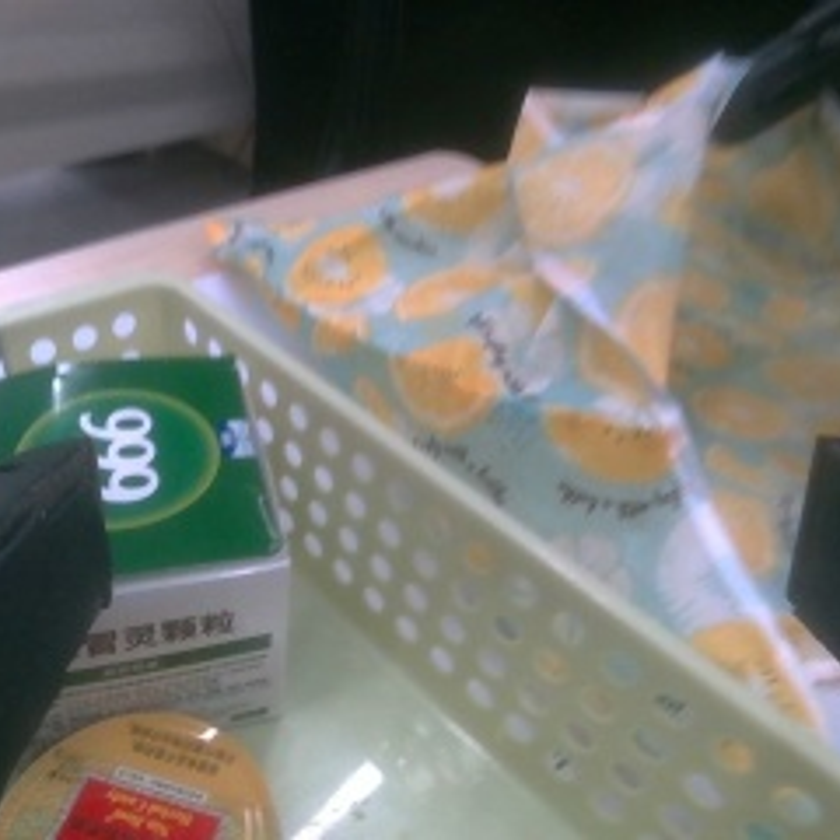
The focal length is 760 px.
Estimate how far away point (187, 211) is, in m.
1.897
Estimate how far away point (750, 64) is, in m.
0.290
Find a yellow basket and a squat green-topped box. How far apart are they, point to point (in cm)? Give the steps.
Yellow basket: at (502, 712), depth ≈ 22.4 cm
Squat green-topped box: at (183, 652), depth ≈ 19.8 cm
Difference across the image ≈ 9.1 cm
Depth difference = 22.4 − 19.8 = 2.6 cm
Distance = √(difference across the image² + depth difference²) = √(9.1² + 2.6²) = 9.5 cm
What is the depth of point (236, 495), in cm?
20.2
